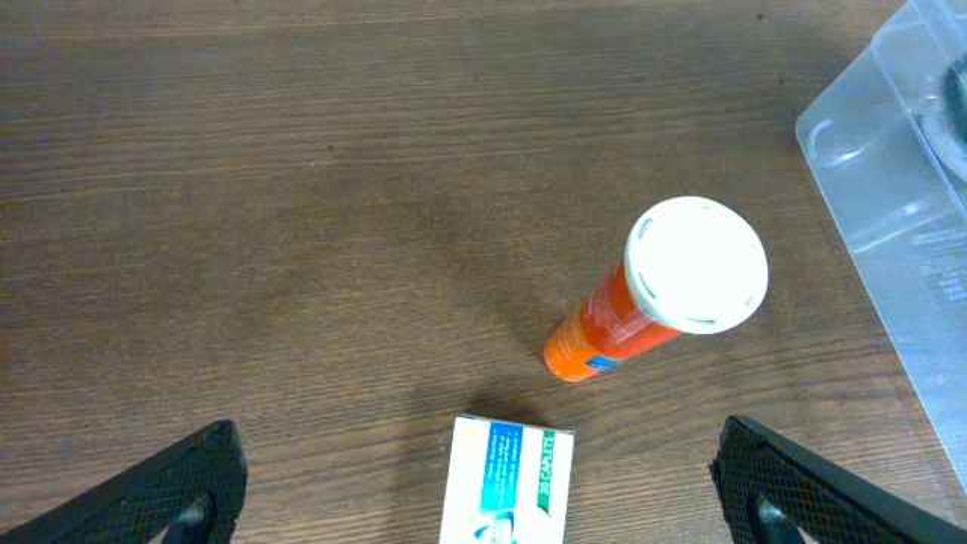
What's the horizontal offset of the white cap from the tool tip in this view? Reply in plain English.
Close to 51 millimetres right.
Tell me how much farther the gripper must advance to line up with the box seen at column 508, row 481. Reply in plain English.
70 millimetres forward.
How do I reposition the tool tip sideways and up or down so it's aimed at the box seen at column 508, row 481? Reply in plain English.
Correction is 10 millimetres right and 91 millimetres down.
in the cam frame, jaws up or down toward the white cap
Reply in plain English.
Up.
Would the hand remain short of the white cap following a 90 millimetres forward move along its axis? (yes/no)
No.
